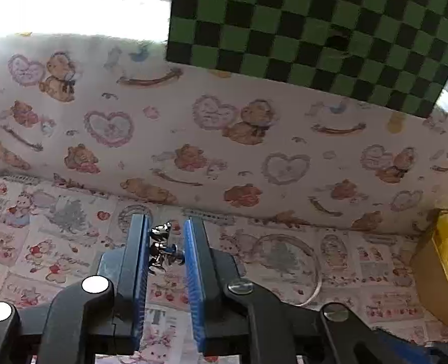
Query: Figure out whether the spot at pixel (330, 292) or the spot at pixel (277, 43) is nearer the camera.
Result: the spot at pixel (277, 43)
Query: Where along the depth axis is the spot at pixel (78, 241), counting from the camera? Answer in inches.
Result: about 8.5 inches
Query: 8.1 inches — is the spot at pixel (241, 227) closer than that to the camera?
Result: no
Query: Distance, the spot at pixel (35, 191) to the spot at pixel (241, 227)? Answer in inches.
Result: about 7.1 inches
